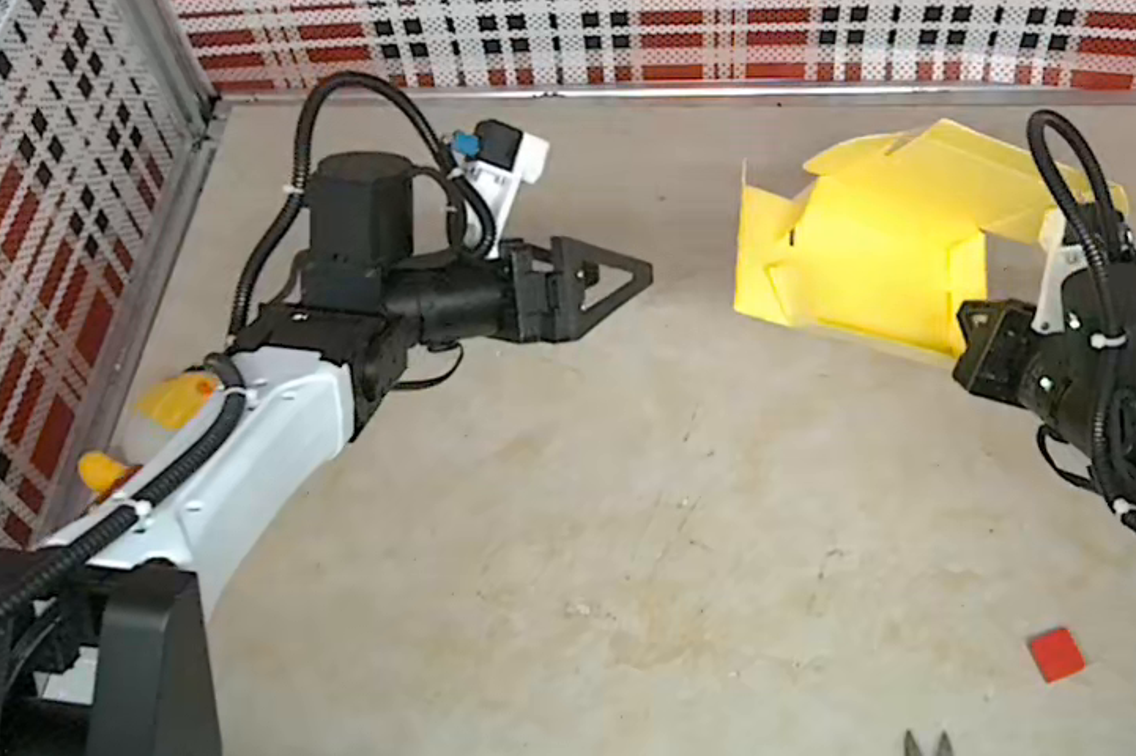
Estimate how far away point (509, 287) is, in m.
0.74
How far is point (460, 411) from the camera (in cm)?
100.8
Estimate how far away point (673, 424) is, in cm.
98.8
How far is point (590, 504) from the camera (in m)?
0.94
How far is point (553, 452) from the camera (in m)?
0.97
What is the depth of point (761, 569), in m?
0.91
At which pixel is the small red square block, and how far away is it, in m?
(1056, 651), 0.868 m
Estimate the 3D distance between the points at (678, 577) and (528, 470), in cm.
15.6
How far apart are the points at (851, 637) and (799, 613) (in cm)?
4.2
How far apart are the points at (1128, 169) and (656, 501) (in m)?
0.46
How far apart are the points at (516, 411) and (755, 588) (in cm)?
25.8
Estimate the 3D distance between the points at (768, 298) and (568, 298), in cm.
15.5
